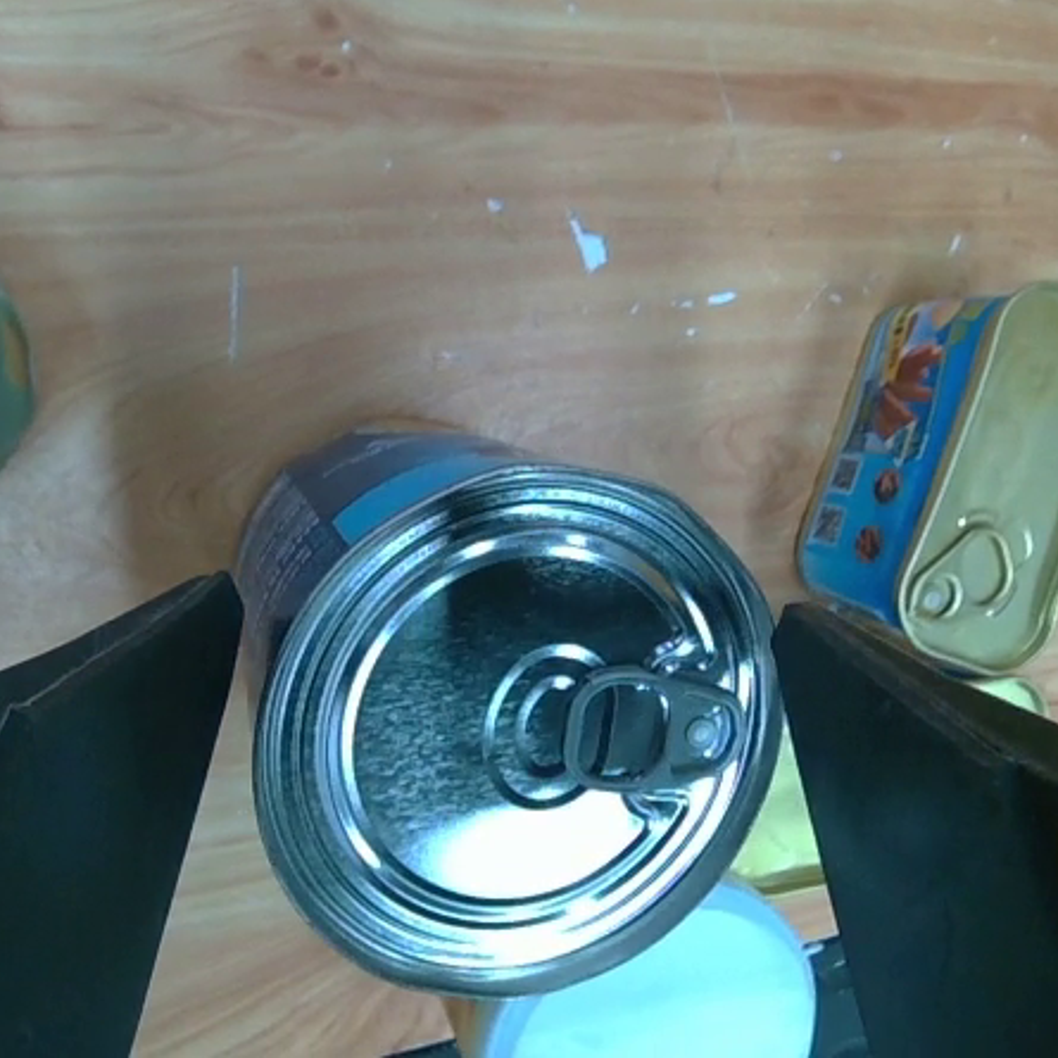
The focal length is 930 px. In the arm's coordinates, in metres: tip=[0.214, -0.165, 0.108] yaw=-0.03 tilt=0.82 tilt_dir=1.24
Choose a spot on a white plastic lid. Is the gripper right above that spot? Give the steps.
White plastic lid: at (723, 980)
Where the gripper would land: (504, 611)
Error right in the picture ≈ 0.053 m
Error up in the picture ≈ -0.082 m
Picture right, in the arm's axes = (cos(yaw), sin(yaw)) = (cos(-0.03), sin(-0.03)) = (1.000, -0.030)
Picture up, in the arm's axes = (-sin(yaw), cos(yaw)) = (0.030, 1.000)
Move = error right × picture right + error up × picture up = 0.053 × (1.000, -0.030) + (-0.082) × (0.030, 1.000) = (0.051, -0.084) m
New position = tip + move = (0.214, -0.165) + (0.051, -0.084) = (0.265, -0.249) m
Distance to move = √(0.051² + (-0.084)²) = 0.098 m
Lined up (within 0.02 m)? 0.098 ≥ 0.02, so no
